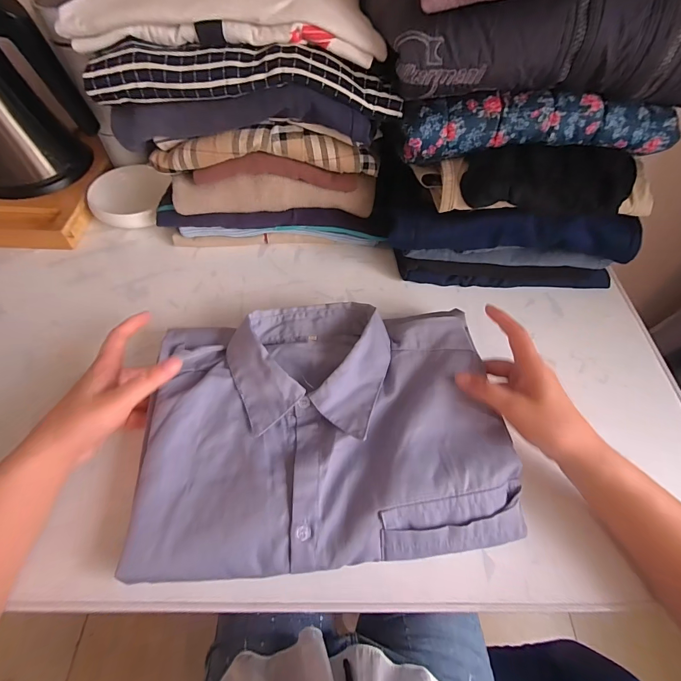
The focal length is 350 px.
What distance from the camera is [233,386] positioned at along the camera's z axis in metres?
0.341

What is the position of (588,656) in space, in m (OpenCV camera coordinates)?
(0.350, 0.447, 0.495)

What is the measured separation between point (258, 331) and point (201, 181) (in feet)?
0.637

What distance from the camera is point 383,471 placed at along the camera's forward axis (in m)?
0.300

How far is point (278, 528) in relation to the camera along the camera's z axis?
277 mm

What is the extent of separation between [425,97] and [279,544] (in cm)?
42.1

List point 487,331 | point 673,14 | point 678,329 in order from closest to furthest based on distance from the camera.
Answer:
1. point 673,14
2. point 487,331
3. point 678,329

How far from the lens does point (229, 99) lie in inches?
13.38

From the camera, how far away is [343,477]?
0.305 meters

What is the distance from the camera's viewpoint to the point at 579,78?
1.024ft

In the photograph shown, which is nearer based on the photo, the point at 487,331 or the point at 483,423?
the point at 483,423

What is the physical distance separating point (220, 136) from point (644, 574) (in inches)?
22.47

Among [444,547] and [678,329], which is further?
[678,329]

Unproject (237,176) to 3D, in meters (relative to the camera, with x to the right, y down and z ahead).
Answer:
(-0.120, -0.191, 0.408)

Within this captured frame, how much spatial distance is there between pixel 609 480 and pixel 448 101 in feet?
1.200

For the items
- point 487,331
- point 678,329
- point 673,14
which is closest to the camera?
point 673,14

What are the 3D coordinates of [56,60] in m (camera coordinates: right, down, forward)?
(-0.324, -0.320, 0.399)

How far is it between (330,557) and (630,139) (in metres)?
0.469

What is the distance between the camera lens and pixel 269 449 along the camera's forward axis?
1.029 feet

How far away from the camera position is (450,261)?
17.18 inches

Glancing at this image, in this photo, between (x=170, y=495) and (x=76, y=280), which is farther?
(x=76, y=280)

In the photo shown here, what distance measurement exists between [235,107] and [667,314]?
108.6cm

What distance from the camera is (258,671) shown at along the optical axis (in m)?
0.416
